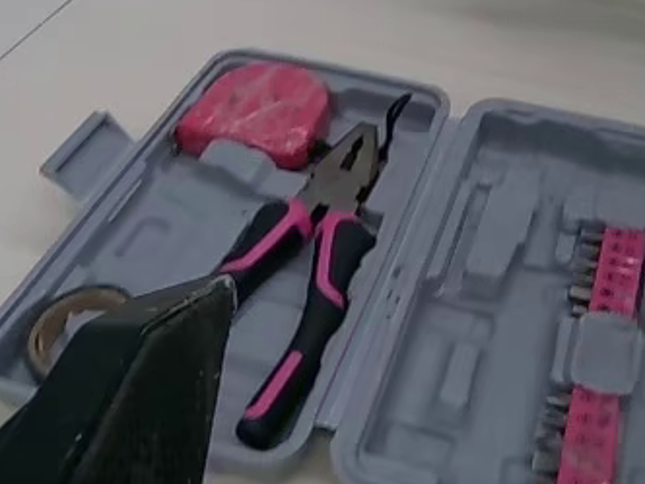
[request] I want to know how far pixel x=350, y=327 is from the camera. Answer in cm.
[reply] 26.5 cm
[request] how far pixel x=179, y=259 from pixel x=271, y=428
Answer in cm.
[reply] 8.4 cm
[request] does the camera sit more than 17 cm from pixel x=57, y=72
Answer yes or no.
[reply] yes
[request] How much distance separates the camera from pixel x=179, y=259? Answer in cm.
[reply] 30.1 cm
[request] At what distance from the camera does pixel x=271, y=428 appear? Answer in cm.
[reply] 24.6 cm
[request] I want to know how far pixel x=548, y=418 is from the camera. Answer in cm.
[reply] 24.1 cm
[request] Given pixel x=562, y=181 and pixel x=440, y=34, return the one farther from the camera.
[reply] pixel x=440, y=34
